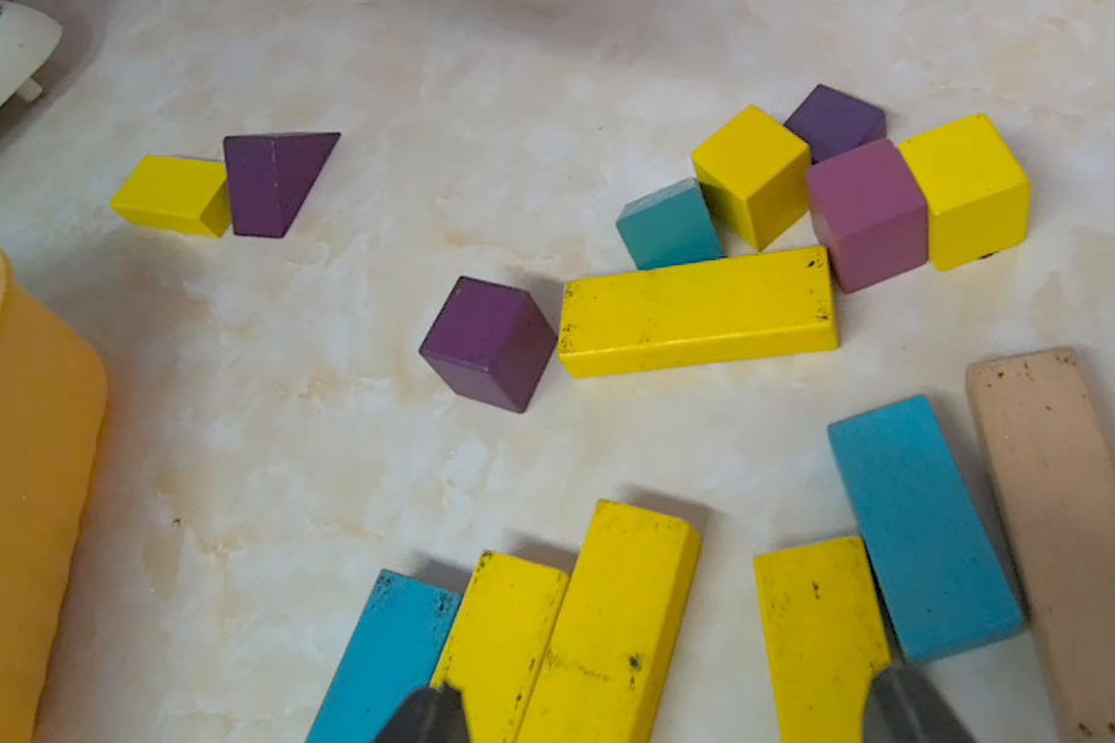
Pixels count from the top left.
Which way in the image should the small yellow cube at column 748, row 160 be dragged so it ends up nearer the small yellow block at column 969, row 175, right or left?
=> right
From the viewpoint of someone facing the lens, which side is the small yellow block at column 969, row 175 on when compared to the purple block at column 487, row 343, right or left?
=> left
Which direction would be a mistaken instruction for sliding from the small yellow cube at column 748, row 160 over to the purple block at column 487, row 343 in this image, right or left?
=> right
